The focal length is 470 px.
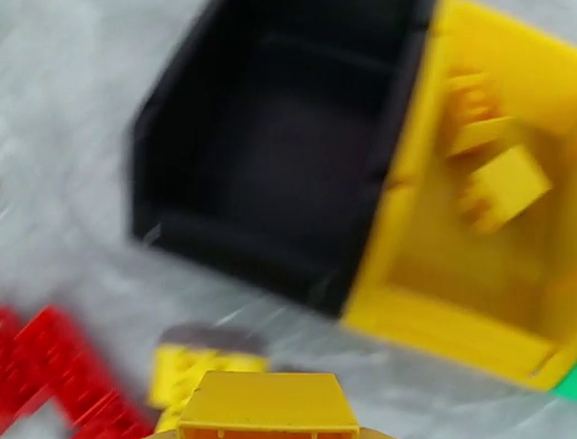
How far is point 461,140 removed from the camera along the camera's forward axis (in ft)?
0.830

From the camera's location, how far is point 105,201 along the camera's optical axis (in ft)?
0.921

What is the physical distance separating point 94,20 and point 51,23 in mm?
46

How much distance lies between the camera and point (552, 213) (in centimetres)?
25.9

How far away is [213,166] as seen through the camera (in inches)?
11.03

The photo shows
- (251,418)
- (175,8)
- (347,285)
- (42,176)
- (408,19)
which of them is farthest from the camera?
(175,8)

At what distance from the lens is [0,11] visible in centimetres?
35.4

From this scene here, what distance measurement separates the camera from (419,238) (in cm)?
25.8

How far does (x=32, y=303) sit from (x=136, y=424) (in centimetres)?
10.9

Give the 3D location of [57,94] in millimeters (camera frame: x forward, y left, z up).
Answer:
(311, 173, 94)

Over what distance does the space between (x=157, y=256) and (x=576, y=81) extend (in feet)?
0.889

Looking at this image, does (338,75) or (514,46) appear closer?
(514,46)

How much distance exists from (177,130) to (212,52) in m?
0.047

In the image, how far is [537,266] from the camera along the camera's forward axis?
250 millimetres

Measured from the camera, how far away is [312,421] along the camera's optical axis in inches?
2.97

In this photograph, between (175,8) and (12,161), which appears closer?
(12,161)

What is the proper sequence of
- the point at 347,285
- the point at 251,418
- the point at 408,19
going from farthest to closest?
the point at 408,19 → the point at 347,285 → the point at 251,418

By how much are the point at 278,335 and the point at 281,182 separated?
0.289ft

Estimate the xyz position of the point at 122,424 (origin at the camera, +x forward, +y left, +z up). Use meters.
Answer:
(0.219, 0.086, -0.108)

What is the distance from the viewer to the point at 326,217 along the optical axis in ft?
0.877

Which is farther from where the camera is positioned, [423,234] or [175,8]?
[175,8]

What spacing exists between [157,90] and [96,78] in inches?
5.31

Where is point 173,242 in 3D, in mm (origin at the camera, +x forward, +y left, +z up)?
(232, 58, -11)
